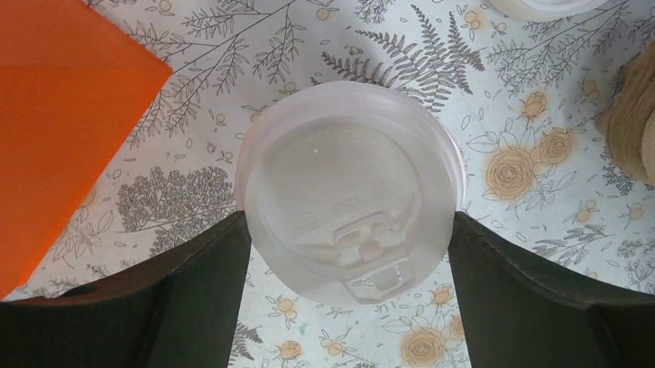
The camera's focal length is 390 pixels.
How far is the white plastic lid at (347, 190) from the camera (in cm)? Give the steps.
Physical size ~ 8.5 cm
Endpoints: (320, 301), (374, 86)
Size in pixels = sqrt((374 - 320)**2 + (301 - 86)**2) = 222 px
Depth = focal length * physical size / size in pixels = 390 * 8.5 / 222 = 14.9 cm
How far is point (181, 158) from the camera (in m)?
0.29
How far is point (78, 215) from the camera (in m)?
0.29
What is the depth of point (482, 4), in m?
0.28
